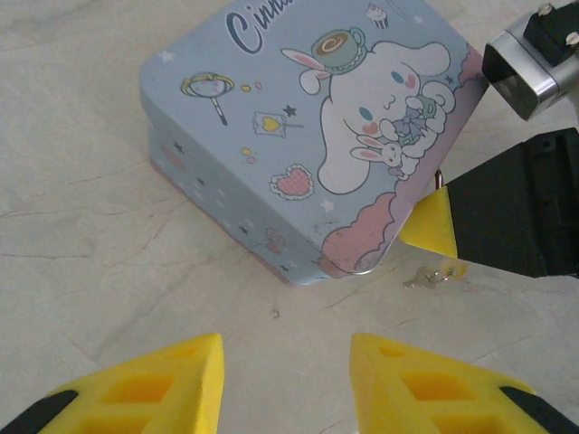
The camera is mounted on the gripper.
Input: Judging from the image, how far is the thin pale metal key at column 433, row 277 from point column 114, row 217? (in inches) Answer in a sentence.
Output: The vector from the thin pale metal key at column 433, row 277 to point column 114, row 217 has a length of 8.3 inches.
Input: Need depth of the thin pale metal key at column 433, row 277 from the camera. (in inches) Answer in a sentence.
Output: The picture puts the thin pale metal key at column 433, row 277 at a depth of 9.8 inches.
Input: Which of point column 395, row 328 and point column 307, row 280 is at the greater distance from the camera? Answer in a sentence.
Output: Depth comparison of point column 395, row 328 and point column 307, row 280: the farther is point column 395, row 328.
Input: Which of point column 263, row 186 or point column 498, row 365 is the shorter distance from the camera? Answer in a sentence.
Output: Of point column 498, row 365 and point column 263, row 186, the one nearer the lens is point column 263, row 186.
